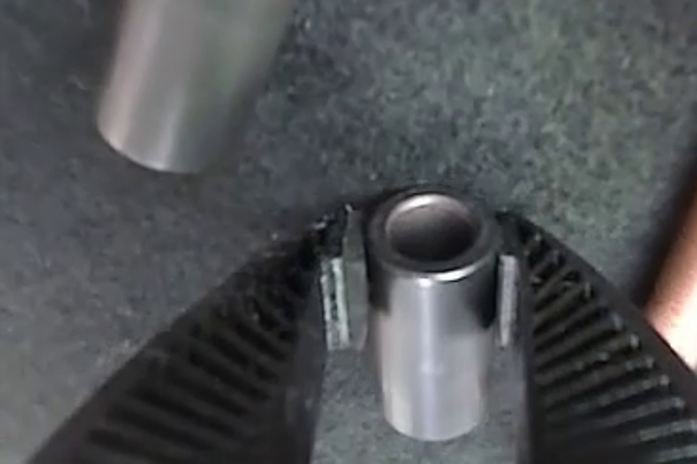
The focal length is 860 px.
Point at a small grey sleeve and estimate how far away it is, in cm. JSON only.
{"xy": [423, 319], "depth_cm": 11.8}
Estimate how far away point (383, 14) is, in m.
0.113
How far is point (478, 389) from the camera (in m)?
0.130
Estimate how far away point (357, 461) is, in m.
0.171
